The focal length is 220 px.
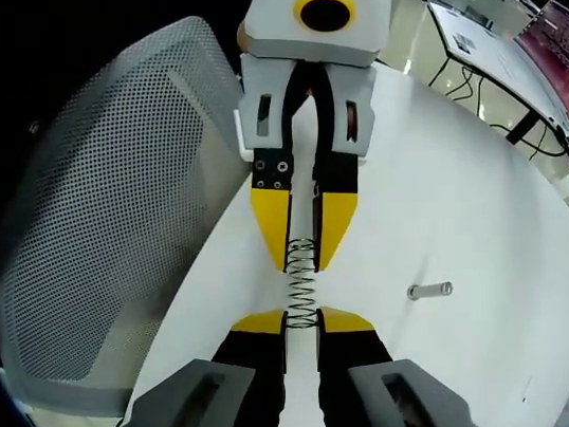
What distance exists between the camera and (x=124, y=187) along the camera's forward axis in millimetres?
161

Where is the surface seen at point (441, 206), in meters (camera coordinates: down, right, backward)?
(-0.008, 0.189, -0.223)

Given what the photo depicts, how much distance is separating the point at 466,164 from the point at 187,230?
1.291 feet

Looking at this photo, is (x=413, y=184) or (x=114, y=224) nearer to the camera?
(x=114, y=224)

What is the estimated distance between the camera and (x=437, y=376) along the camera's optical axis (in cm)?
15.0

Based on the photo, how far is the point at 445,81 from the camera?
1225 mm

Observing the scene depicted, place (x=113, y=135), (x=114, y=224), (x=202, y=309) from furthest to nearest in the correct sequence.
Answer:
1. (x=202, y=309)
2. (x=114, y=224)
3. (x=113, y=135)

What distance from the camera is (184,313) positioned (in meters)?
0.189

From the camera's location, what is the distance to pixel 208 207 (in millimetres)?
258

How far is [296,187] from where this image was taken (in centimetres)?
23.6

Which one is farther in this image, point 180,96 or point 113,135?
point 180,96

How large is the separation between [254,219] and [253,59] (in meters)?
0.150

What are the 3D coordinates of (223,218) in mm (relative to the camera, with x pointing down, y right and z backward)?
(5, -62, -225)

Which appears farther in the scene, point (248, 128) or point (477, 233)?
point (477, 233)

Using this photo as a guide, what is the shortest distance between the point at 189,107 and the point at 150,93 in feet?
0.149

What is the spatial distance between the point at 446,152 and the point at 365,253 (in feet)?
0.674

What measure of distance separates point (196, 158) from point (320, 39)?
172 millimetres

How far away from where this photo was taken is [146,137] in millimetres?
164

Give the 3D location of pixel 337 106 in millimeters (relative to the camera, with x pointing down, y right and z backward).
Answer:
(-62, 30, -116)

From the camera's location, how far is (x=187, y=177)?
218mm

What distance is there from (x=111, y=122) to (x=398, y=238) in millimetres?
289

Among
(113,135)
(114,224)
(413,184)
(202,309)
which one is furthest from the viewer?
(413,184)

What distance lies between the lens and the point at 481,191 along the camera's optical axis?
0.754ft
